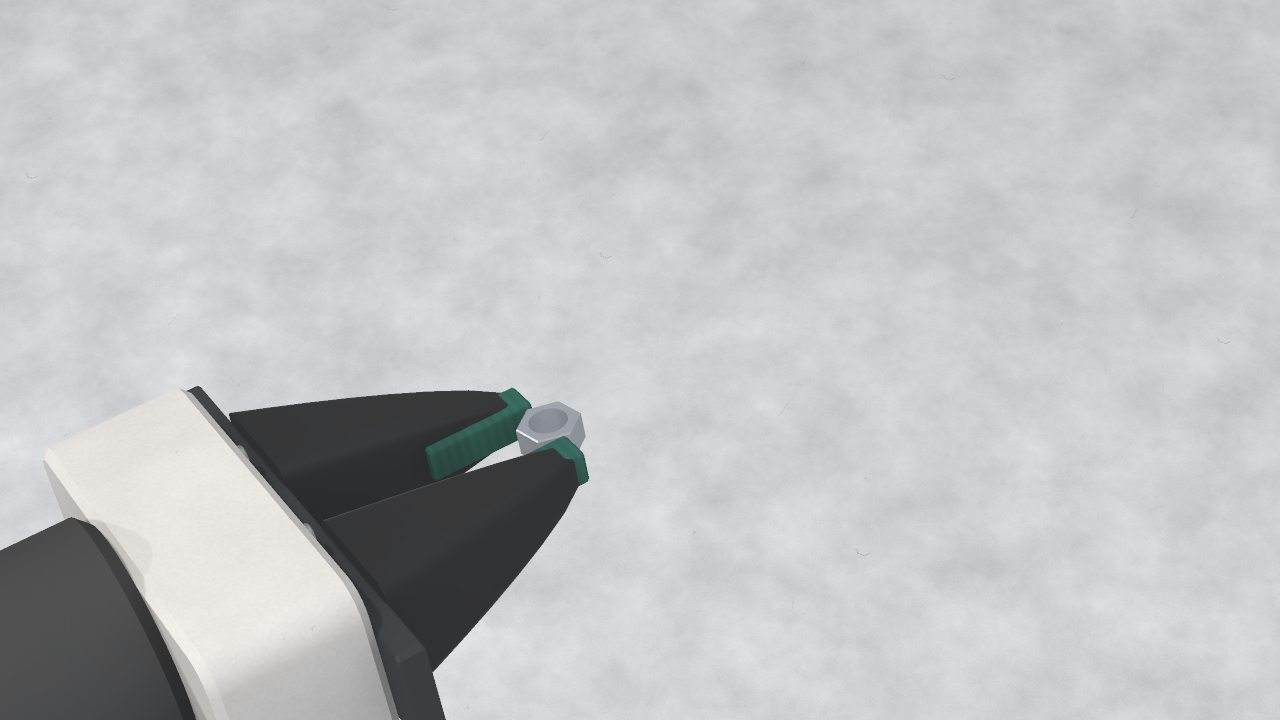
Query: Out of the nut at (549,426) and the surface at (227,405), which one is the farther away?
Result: the surface at (227,405)
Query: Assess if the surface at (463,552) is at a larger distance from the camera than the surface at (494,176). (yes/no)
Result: no
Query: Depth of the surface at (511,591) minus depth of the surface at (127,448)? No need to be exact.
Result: roughly 1156mm
